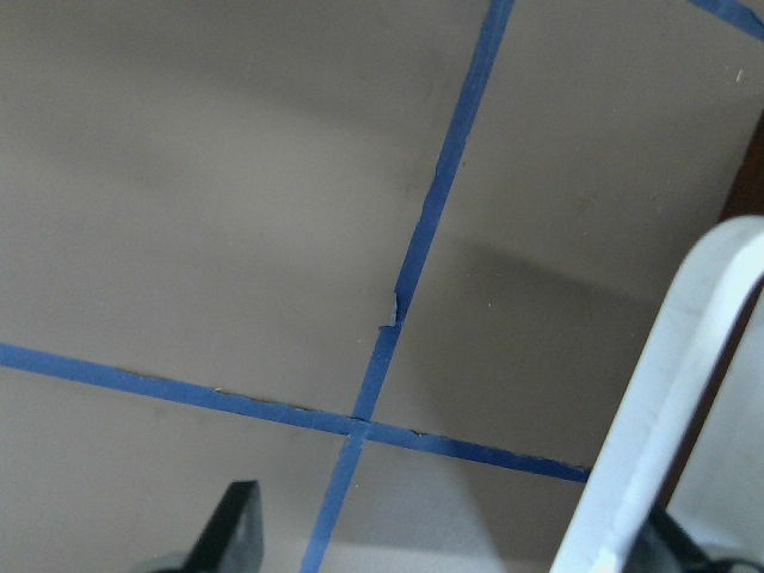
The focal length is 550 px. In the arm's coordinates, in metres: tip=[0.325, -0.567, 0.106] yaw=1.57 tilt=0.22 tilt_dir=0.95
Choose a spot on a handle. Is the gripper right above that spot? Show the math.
Handle: pixel (669, 382)
Where the gripper would land: (367, 359)
Offset right in the image ≈ 0.071 m
Offset up in the image ≈ 0.030 m, after correcting for the viewing angle (in raw pixels, the point is below the landing spot)
Image right, in the arm's axes = (cos(yaw), sin(yaw)) = (cos(1.57), sin(1.57)) = (0.001, 1.000)
Image up, in the arm's axes = (-sin(yaw), cos(yaw)) = (-1.000, 0.001)
Move = offset right × image right + offset up × image up = 0.071 × (0.001, 1.000) + 0.030 × (-1.000, 0.001) = (-0.030, 0.071) m
New position = tip + move = (0.325, -0.567) + (-0.030, 0.071) = (0.295, -0.496) m
Length of the move = √((-0.030)² + 0.071²) = 0.077 m
Lined up (within 0.02 m)? 0.077 ≥ 0.02, so no
